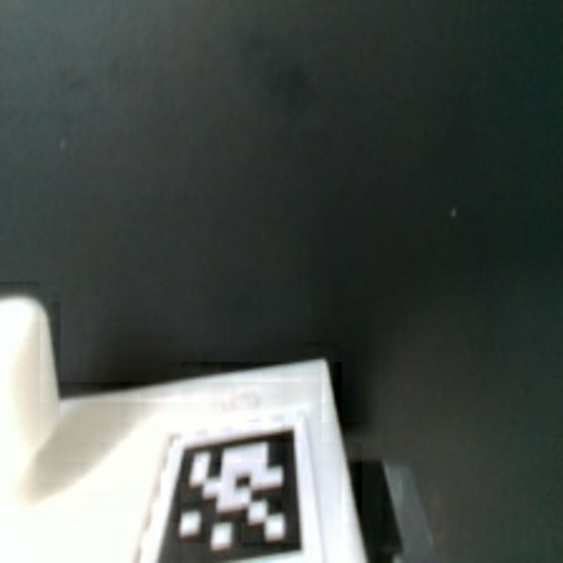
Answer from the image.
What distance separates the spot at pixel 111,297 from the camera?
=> Depth: 89 mm.
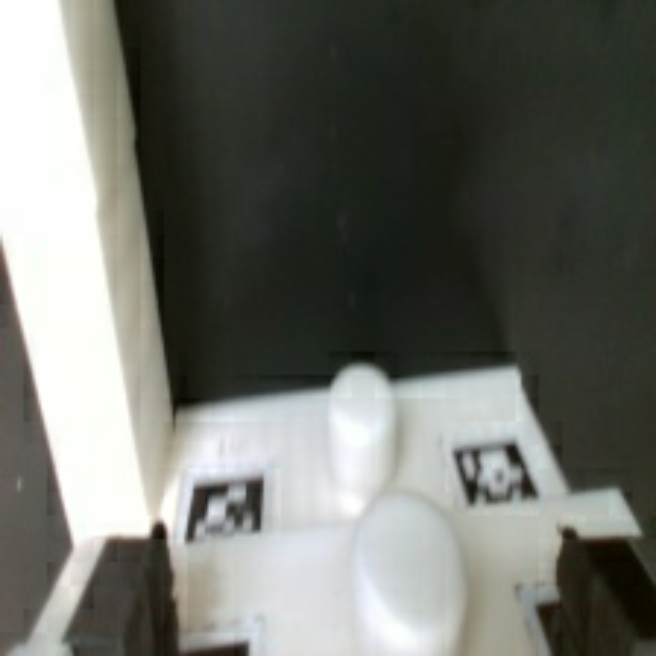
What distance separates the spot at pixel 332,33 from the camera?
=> Depth: 120 mm.
